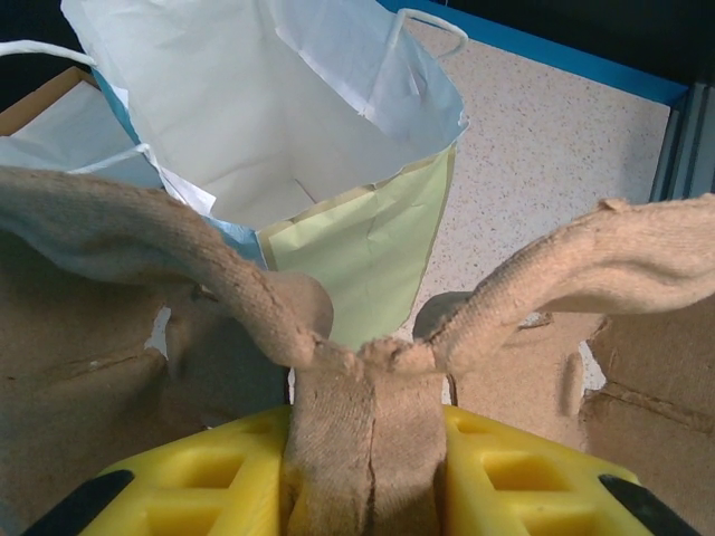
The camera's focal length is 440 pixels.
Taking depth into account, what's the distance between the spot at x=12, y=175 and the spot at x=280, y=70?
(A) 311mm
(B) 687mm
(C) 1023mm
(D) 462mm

A

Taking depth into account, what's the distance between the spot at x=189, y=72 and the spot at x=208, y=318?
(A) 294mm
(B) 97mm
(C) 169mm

A

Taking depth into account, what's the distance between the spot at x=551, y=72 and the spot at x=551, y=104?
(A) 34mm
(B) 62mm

B

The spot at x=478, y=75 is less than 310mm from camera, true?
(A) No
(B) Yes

A

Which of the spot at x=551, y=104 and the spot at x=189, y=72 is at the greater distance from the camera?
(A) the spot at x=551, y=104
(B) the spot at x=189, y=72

A

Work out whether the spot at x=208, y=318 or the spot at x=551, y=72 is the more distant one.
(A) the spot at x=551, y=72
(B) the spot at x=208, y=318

A

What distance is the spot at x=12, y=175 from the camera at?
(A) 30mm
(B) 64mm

B

